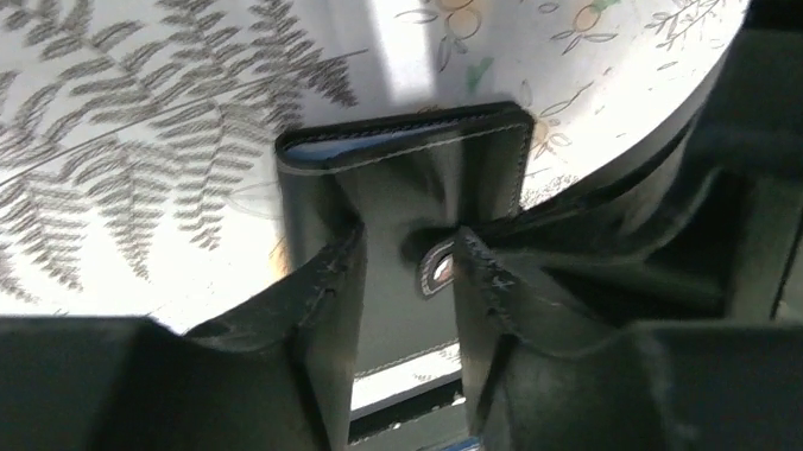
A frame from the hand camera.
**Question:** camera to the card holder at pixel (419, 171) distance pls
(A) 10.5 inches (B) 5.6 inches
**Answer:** B

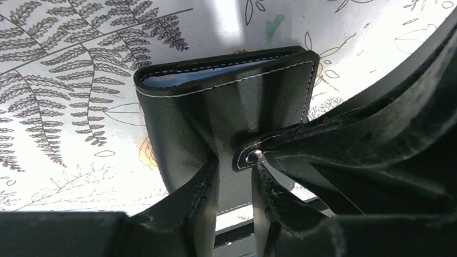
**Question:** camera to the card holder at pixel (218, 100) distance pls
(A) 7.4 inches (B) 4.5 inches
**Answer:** B

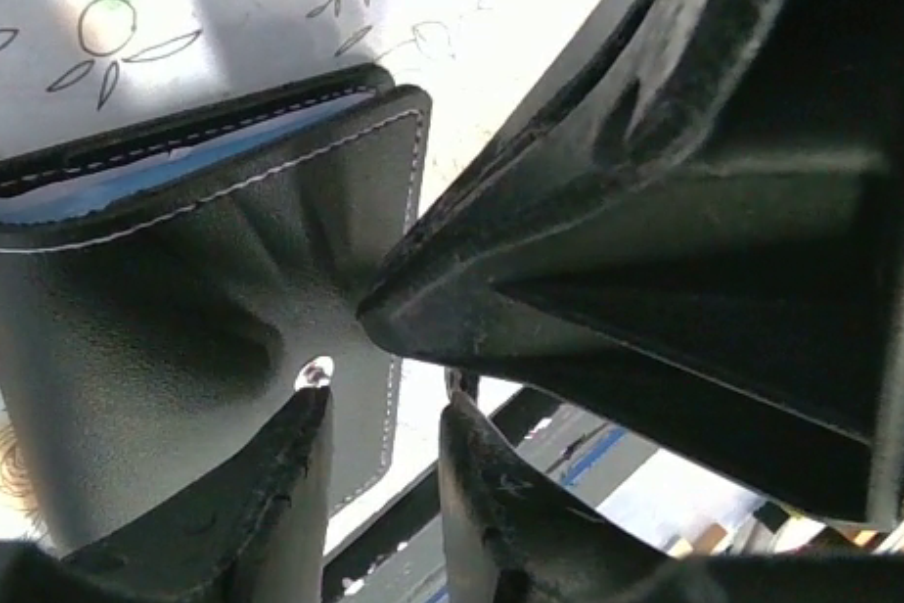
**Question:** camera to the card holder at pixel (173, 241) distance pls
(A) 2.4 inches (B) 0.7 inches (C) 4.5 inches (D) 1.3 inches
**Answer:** C

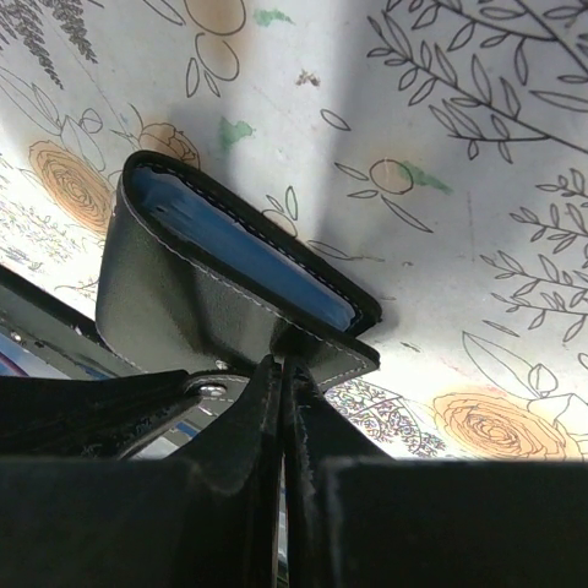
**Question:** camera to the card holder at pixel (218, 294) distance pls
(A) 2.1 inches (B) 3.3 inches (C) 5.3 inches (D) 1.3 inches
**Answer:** C

